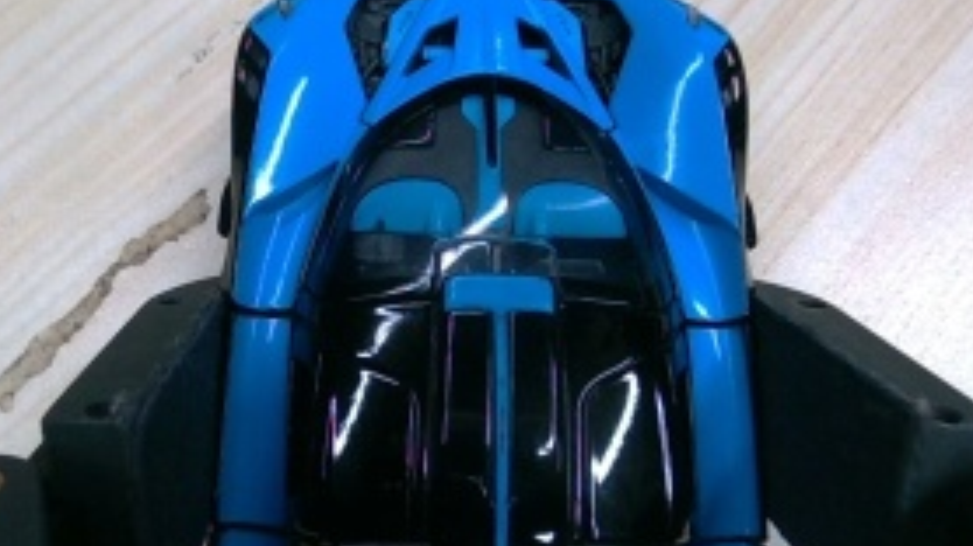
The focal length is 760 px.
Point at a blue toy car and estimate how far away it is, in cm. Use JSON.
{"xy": [488, 526], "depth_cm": 7.2}
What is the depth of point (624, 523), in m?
0.074
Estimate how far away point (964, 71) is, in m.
0.124
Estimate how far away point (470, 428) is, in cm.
7.5
